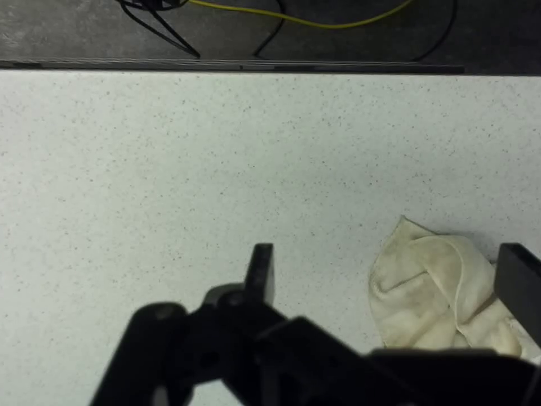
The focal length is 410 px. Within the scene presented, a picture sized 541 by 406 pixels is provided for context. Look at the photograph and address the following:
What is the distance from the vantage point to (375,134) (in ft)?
1.254

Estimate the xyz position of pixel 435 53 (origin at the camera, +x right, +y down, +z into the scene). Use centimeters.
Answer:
(45.9, -41.7, 112.1)

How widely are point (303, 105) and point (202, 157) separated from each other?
4.21 inches

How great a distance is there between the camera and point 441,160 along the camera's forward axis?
38.8cm

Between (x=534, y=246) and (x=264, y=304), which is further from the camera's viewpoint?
(x=534, y=246)

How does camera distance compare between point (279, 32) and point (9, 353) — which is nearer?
point (9, 353)

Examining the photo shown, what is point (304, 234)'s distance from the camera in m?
0.421

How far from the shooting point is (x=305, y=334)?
0.093m

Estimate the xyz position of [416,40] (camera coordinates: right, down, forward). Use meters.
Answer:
(0.402, -0.449, 1.114)

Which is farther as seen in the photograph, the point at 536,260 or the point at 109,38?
the point at 109,38

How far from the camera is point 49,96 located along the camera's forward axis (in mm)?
385

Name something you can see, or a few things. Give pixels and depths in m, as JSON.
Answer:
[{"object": "cloth", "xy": [431, 288], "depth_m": 0.420}]

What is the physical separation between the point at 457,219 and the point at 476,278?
65 mm

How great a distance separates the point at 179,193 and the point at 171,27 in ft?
2.897

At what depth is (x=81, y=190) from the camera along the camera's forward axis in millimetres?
414

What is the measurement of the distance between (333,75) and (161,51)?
92.6 cm

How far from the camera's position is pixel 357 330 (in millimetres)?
459

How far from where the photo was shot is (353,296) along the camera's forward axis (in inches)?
17.47
